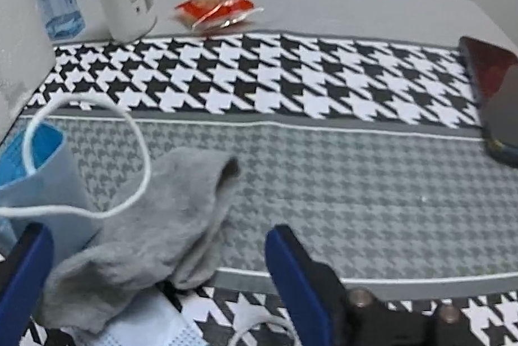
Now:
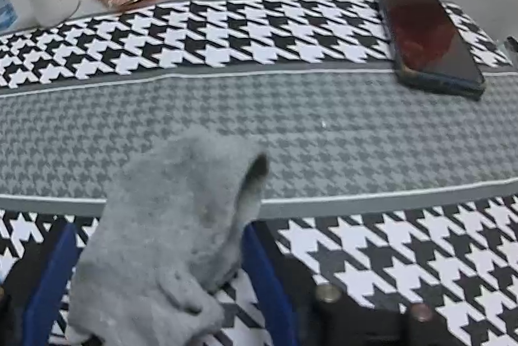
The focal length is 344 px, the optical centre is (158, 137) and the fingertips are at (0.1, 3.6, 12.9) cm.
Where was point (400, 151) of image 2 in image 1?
[487, 232]
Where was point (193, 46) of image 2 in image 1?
[289, 90]
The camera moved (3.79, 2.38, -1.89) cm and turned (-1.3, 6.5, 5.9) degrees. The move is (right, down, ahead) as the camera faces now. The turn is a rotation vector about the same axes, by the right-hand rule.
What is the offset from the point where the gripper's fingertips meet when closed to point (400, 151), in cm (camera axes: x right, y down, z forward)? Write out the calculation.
Match in image 1: (487, 232)
Lens distortion: too large to triangulate
Depth ≈ 15.9 cm
Right of the camera ≈ 13.7 cm
Down from the camera ≈ 0.8 cm
From the fingertips = (right, down, depth) - fingertips = (13.7, 0.8, 15.9) - (0.1, 3.6, 12.9) = (13.6, -2.8, 3.0) cm
Between the fingers? no
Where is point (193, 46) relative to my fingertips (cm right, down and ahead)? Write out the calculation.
Match in image 1: (289, 90)
Lens distortion: too large to triangulate
Depth ≈ 27.0 cm
Right of the camera ≈ 2.8 cm
Down from the camera ≈ -7.3 cm
From the fingertips = (right, down, depth) - fingertips = (2.8, -7.3, 27.0) - (0.1, 3.6, 12.9) = (2.7, -10.9, 14.1) cm
Between the fingers? no
